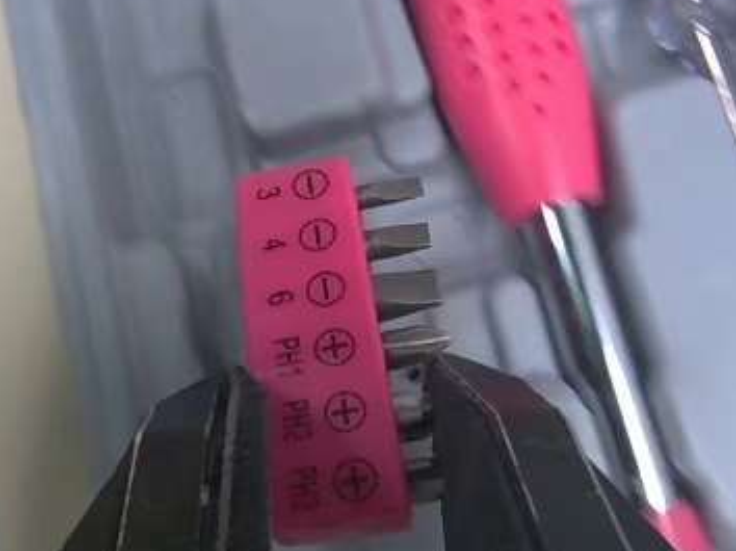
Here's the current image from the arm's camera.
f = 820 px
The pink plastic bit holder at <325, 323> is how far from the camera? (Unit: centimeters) Roughly 9.9 centimeters
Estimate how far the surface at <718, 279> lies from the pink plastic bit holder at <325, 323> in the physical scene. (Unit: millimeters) Roughly 57 millimeters
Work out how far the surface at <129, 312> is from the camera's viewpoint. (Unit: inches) Roughly 4.7 inches
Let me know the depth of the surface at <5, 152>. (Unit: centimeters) Roughly 14.1 centimeters
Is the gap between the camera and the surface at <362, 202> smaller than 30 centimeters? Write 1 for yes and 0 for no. 1
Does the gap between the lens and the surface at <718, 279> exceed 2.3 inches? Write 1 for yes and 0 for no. 1
